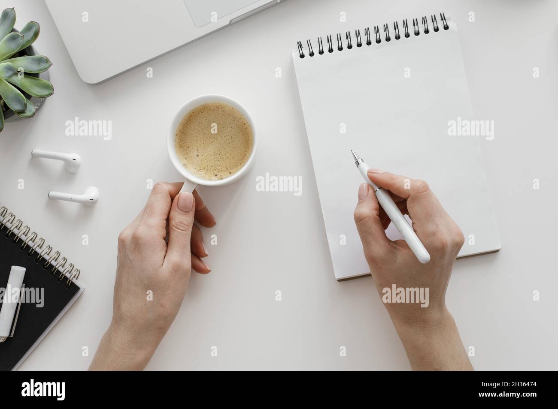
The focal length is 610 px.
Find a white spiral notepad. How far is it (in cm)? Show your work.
Location: (392, 127)
Opposite edges: (357, 29), (459, 254)
Size in pixels = √((459 - 357)² + (254 - 29)²) = 247 px
Physical size ≈ 21.4 cm
Depth = focal length · physical size / size in pixels = 610 · 21.4 / 247 = 52.9 cm
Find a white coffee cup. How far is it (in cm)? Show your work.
Location: (172, 134)
Opposite edges: (192, 191), (216, 95)
Size in pixels = √((216 - 192)² + (191 - 95)²) = 99 px
Physical size ≈ 8.0 cm
Depth = focal length · physical size / size in pixels = 610 · 8.0 / 99 = 49.3 cm
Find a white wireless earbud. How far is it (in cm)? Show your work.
Location: (78, 198)
Opposite edges: (48, 196), (98, 196)
Size in pixels = 98 - 48 = 50 px
Physical size ≈ 4.3 cm
Depth = focal length · physical size / size in pixels = 610 · 4.3 / 50 = 52.5 cm
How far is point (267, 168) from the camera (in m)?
0.541
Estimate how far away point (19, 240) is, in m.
0.541
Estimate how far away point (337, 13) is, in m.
0.542
